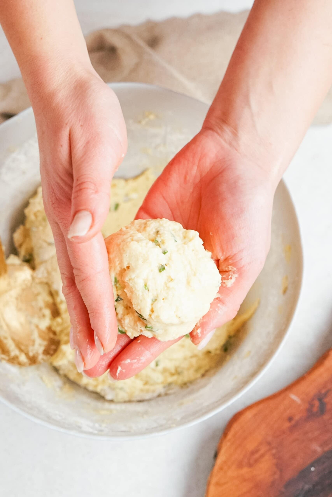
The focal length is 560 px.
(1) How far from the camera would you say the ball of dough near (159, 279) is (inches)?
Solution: Close to 13 inches.
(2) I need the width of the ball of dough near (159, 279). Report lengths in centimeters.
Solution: Maybe 7 centimeters.
